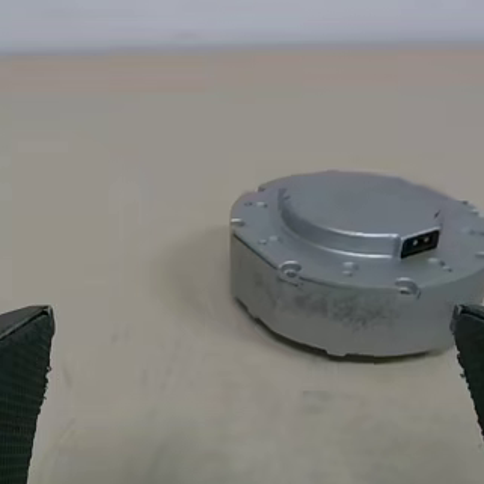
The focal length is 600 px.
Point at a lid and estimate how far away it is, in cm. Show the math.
Location: (362, 219)
Endpoints: (279, 202), (437, 224)
Apparent span = sqrt((437 - 279)^2 + (224 - 202)^2) = 160 px
Physical span ≈ 5.2 cm
Depth = focal length * physical span / apparent span = 600 * 5.2 / 160 = 19.5 cm
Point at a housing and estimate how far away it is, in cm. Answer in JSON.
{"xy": [367, 263], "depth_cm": 18.3}
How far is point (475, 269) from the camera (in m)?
0.180
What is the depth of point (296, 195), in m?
0.208
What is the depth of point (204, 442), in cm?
16.6
